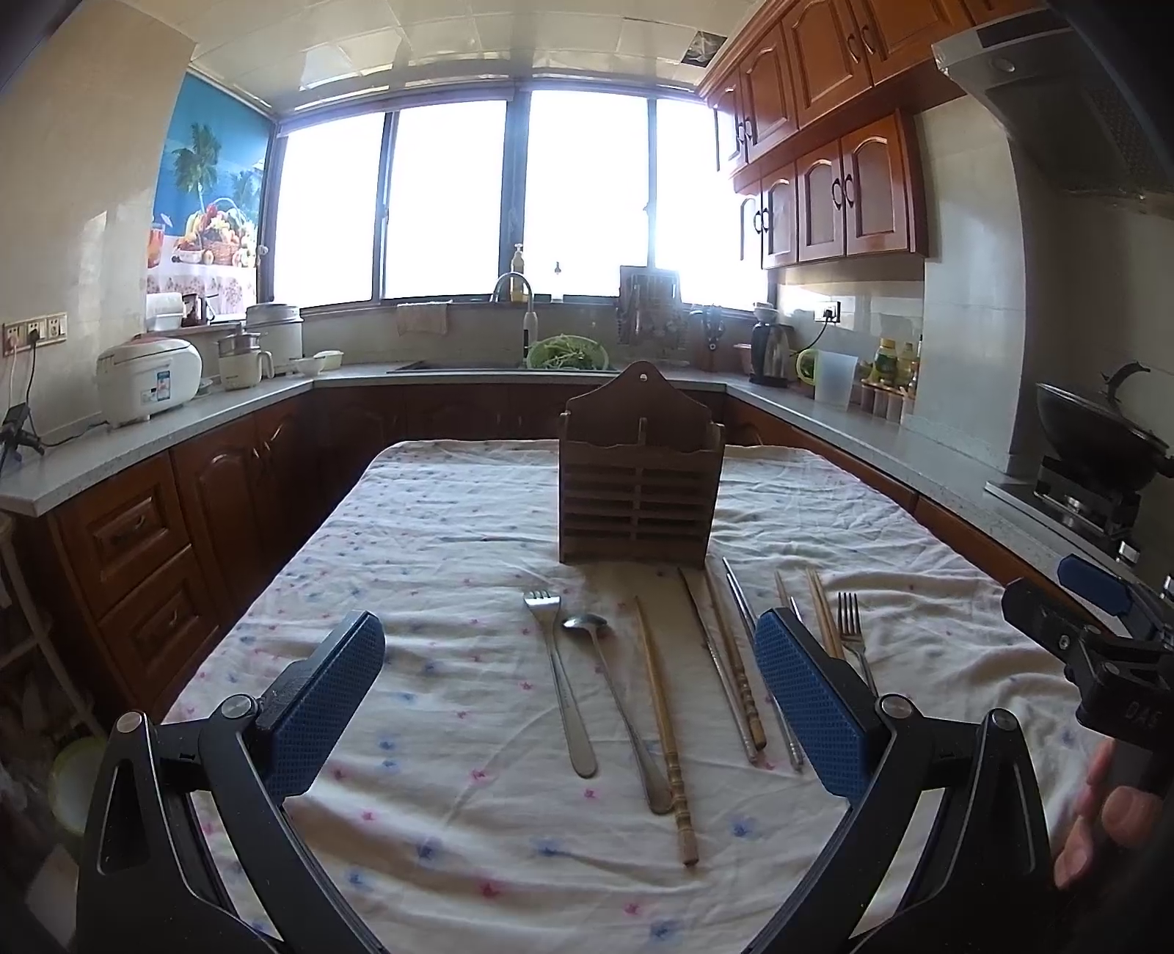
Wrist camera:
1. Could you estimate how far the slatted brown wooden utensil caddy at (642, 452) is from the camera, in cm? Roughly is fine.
38 centimeters
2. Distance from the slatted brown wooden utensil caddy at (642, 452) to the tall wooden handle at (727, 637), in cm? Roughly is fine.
17 centimeters
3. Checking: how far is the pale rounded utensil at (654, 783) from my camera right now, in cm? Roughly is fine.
20 centimeters
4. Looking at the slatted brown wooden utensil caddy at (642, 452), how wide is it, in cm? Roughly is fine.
14 centimeters
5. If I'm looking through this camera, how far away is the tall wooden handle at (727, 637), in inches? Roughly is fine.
12 inches
